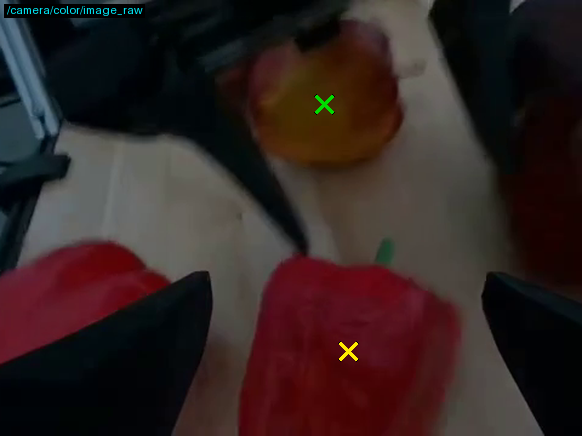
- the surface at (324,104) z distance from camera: 19 centimeters.
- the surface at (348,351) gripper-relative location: Left: 0 centimeters / down: 2 centimeters / back: 0 centimeters.
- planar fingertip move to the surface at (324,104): Left: 1 centimeter / up: 4 centimeters.
